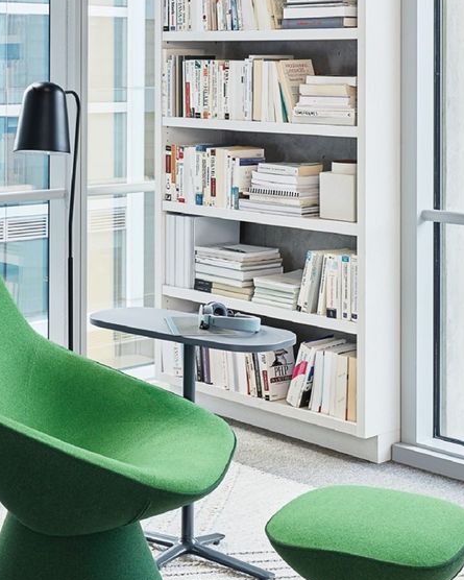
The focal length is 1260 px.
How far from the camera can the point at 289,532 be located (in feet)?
8.85

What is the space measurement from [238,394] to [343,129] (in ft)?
3.50

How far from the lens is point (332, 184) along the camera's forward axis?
417 cm

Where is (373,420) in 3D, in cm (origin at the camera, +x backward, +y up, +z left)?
(-421, -42, -46)

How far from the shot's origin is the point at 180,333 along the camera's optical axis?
330 cm

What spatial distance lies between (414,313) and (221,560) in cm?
118

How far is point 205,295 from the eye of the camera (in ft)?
15.2

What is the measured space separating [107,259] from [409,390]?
53.5 inches

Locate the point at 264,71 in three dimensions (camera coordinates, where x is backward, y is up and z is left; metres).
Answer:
(-4.32, 0.76, -0.11)

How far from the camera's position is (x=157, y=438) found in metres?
3.18

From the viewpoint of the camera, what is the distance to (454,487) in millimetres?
4052

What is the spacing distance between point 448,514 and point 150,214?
2.56 metres

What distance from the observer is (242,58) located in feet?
15.5

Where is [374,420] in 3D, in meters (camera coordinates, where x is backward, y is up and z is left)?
(-4.21, -0.42, -0.46)

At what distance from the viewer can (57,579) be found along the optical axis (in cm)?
300

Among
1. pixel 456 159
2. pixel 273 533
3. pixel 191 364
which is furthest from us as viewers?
pixel 456 159

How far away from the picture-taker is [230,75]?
4.42m

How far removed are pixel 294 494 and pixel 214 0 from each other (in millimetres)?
1739

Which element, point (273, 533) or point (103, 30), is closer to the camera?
point (273, 533)

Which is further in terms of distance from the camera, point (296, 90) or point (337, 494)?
point (296, 90)

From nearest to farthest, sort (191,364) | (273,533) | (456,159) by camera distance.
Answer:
(273,533) < (191,364) < (456,159)

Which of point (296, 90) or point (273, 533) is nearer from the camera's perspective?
point (273, 533)

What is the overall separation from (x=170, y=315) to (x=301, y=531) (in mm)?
1047
